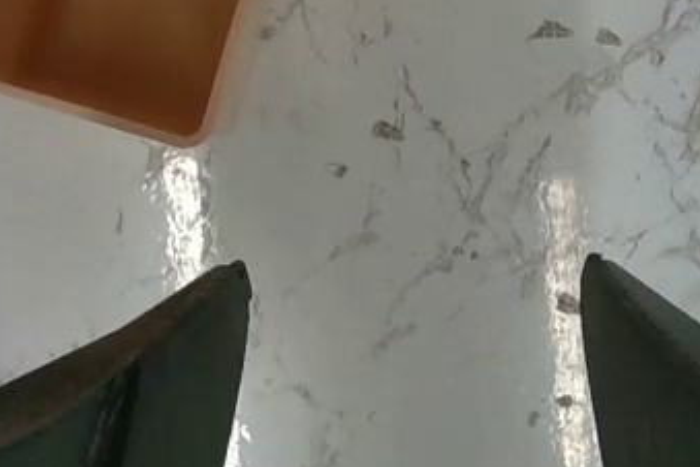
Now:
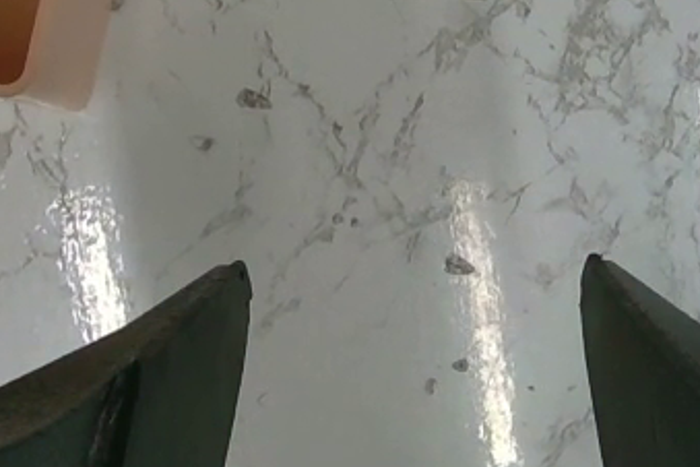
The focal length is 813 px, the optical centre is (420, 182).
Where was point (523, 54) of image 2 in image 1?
[653, 102]
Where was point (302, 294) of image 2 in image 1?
[418, 320]
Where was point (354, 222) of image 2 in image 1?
[473, 255]
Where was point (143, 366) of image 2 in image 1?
on the gripper
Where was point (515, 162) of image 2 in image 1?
[635, 208]
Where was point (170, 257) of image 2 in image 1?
[298, 275]
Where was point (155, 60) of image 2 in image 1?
[299, 89]
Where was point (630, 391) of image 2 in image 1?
on the gripper
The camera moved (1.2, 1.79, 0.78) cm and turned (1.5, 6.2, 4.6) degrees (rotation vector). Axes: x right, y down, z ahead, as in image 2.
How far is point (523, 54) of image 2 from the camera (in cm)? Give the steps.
Match in image 1: (653, 102)
Lens distortion: small
With the camera's turn undone = (653, 102) rotated by (-1.5, -6.2, -4.6) degrees = (554, 111)
Shift in y = 111 − 54 = 57 px
Pixels from centre = 111 − 182 = -71 px
Depth = (focal length × move down − pixels from centre × move ahead) / shift = (813 × 1.79 − (-71) × 0.78) / 57 = (1455.27 − (-55.38)) / 57 = 1510.65 / 57 = 26.5 cm
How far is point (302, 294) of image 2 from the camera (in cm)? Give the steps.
Match in image 1: (418, 320)
Lens distortion: small
With the camera's turn undone = (418, 320) rotated by (-1.5, -6.2, -4.6) degrees = (342, 346)
Shift in y = 346 − 294 = 52 px
Pixels from centre = 346 − 182 = 164 px
Depth = (focal length × move down − pixels from centre × move ahead) / shift = (813 × 1.79 − 164 × 0.78) / 52 = (1455.27 − 127.92) / 52 = 1327.35 / 52 = 25.5 cm
